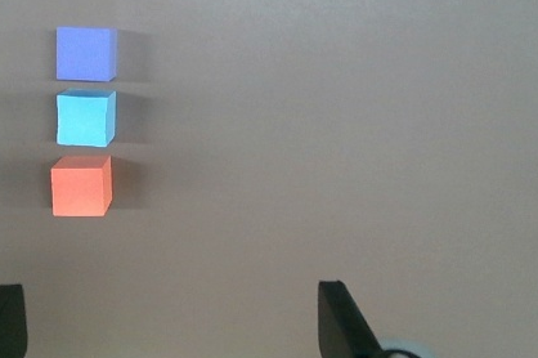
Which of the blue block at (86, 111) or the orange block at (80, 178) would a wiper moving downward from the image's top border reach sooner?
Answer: The blue block.
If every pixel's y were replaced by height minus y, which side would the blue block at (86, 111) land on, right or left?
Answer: Left.
